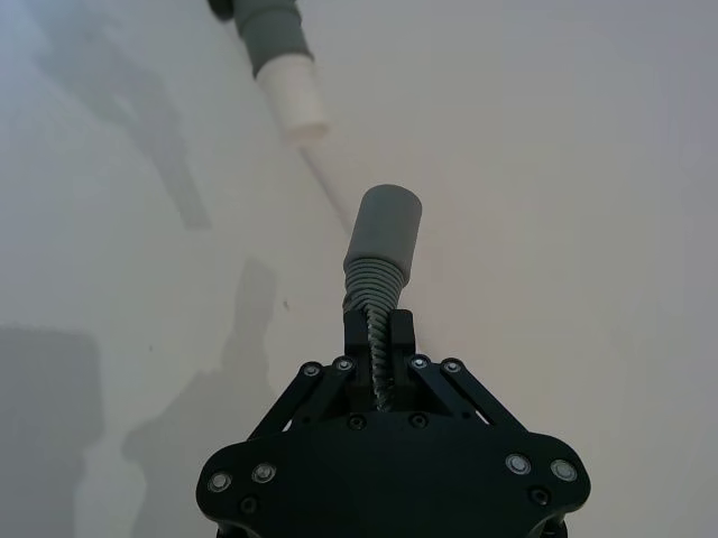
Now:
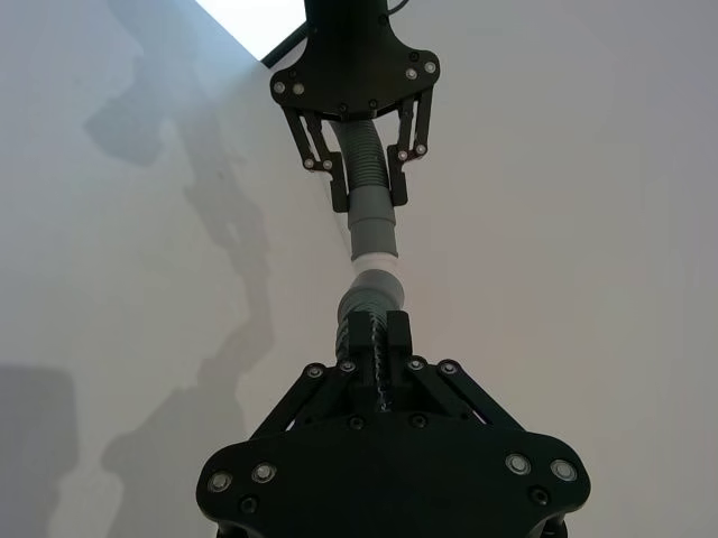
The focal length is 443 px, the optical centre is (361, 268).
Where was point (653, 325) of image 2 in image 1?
[617, 131]
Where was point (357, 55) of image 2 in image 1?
out of view
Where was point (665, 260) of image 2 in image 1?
[627, 54]
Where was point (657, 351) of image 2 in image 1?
[624, 158]
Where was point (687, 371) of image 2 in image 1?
[654, 173]
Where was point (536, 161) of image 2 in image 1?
out of view
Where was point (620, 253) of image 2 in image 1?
[577, 57]
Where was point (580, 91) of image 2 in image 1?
out of view
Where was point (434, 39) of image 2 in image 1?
out of view
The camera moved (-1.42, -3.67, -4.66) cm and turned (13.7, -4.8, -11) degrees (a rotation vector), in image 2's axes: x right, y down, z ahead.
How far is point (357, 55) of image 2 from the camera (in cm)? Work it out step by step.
Same point in image 1: out of view, so can't triangulate
Depth by eye ≈ 21.3 cm
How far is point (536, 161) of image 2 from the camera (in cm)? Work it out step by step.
Same point in image 1: out of view, so can't triangulate
Depth by eye ≈ 52.9 cm
